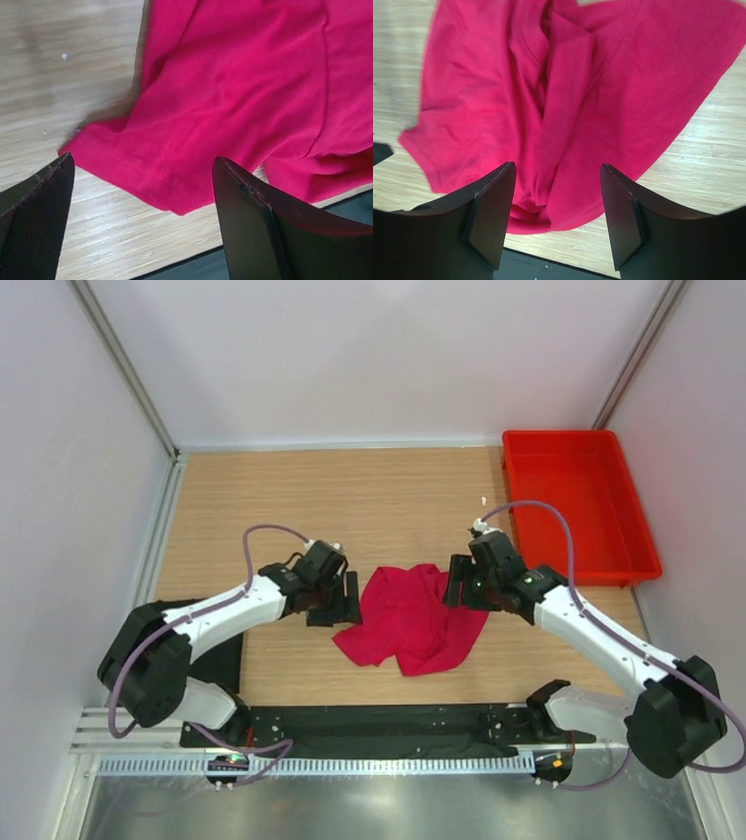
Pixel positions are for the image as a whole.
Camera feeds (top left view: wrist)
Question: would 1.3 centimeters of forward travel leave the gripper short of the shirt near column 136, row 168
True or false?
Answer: true

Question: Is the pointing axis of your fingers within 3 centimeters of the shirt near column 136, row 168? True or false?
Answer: false

